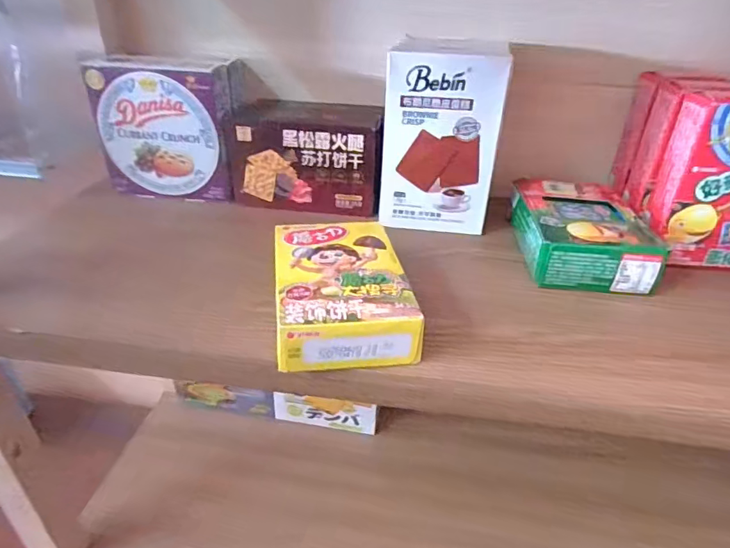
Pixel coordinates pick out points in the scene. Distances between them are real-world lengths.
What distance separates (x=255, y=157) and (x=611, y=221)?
320 mm

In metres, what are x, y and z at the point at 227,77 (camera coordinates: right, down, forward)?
(-0.133, -0.190, 0.462)

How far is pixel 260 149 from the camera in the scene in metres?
0.454

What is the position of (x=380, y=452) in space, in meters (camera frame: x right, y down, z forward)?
(0.023, 0.278, 0.743)

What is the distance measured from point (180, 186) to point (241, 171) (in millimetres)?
71

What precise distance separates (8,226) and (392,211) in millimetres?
377

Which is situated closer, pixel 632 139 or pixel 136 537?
pixel 632 139

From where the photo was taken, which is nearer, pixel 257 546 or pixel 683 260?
pixel 683 260

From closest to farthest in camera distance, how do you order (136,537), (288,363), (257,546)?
(288,363) → (136,537) → (257,546)

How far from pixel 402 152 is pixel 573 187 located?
16.8cm

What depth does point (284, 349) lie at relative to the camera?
0.901 ft

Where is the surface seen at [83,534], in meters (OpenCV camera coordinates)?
(-0.329, 0.305, 0.560)

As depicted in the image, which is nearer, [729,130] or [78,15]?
[729,130]

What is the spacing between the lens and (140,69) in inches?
16.67

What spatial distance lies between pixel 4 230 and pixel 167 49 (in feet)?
0.792

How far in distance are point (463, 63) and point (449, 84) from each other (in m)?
0.019

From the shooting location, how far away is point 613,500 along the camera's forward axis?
0.612m

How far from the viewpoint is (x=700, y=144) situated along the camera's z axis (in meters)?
0.360

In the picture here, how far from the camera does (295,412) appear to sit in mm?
675

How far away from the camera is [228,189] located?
1.598ft

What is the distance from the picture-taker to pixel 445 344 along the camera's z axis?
1.031 feet

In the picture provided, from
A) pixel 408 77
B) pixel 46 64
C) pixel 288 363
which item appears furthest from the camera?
pixel 46 64

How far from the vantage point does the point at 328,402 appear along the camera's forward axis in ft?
2.125
